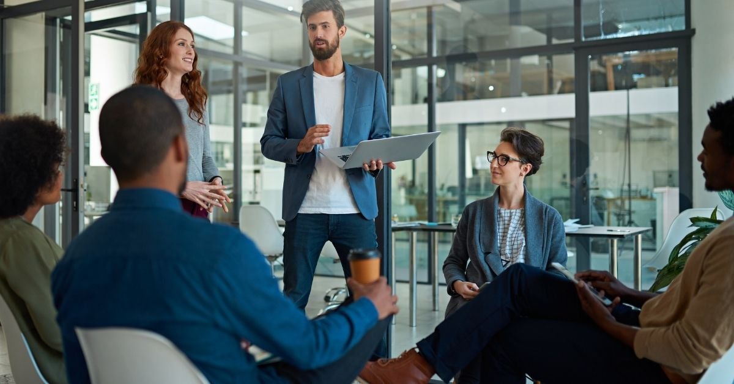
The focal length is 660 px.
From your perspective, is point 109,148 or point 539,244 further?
point 539,244

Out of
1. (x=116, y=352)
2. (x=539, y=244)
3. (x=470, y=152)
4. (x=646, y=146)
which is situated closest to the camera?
(x=116, y=352)

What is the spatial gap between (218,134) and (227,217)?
2.54ft

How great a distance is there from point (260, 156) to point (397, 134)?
1.63 meters

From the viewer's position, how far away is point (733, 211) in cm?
296

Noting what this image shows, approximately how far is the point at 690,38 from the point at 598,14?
0.63 m

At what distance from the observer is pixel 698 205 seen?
3484 millimetres

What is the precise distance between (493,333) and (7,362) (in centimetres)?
294

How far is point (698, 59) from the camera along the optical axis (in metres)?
3.48

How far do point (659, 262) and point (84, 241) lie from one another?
319cm

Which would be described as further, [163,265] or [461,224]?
[461,224]

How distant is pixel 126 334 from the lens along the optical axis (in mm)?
1131

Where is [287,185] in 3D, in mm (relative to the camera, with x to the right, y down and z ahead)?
(-352, -28, 2916)

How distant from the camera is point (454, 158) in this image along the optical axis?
5.29 meters

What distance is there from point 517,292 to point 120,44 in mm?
3575

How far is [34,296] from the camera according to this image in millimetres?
1752

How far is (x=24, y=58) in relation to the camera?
16.9ft

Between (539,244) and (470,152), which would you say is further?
(470,152)

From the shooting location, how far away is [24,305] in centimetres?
179

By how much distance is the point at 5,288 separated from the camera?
1.76 metres

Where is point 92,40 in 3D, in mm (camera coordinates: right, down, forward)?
(-1898, -1050, 4566)

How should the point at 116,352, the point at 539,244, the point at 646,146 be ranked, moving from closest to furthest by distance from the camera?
the point at 116,352, the point at 539,244, the point at 646,146

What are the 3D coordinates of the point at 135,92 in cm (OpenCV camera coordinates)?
(-46, -20, 131)
